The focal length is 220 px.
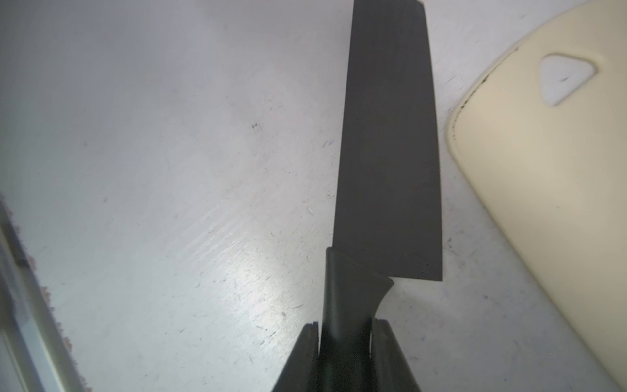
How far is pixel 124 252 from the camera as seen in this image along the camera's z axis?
13.3 centimetres

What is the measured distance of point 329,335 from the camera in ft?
0.28

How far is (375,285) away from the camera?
0.11 metres

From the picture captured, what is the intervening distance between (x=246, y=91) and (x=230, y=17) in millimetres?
59

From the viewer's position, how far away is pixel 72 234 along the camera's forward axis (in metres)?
0.14

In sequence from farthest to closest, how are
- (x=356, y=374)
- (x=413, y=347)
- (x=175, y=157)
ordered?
1. (x=175, y=157)
2. (x=413, y=347)
3. (x=356, y=374)

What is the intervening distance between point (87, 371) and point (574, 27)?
34.4cm

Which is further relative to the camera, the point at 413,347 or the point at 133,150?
the point at 133,150

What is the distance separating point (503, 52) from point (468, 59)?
2.3 cm

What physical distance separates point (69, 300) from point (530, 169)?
0.28 metres

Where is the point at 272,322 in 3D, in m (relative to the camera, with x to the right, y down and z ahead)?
(-0.025, 0.065, 0.124)

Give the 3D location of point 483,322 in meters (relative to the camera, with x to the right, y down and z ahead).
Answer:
(0.090, 0.062, 0.119)

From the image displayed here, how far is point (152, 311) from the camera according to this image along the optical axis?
0.416ft

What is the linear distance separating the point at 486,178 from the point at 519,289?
0.194 feet

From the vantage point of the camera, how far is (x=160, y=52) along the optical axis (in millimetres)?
155

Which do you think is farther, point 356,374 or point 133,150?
point 133,150

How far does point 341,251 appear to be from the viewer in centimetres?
12.7

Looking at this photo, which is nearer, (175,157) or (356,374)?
(356,374)

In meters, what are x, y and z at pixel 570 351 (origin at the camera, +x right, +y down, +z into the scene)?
(0.134, 0.075, 0.115)

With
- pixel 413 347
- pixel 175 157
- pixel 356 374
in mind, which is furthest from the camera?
pixel 175 157

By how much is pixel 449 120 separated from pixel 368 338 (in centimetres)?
12.4

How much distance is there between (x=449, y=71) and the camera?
14.2cm
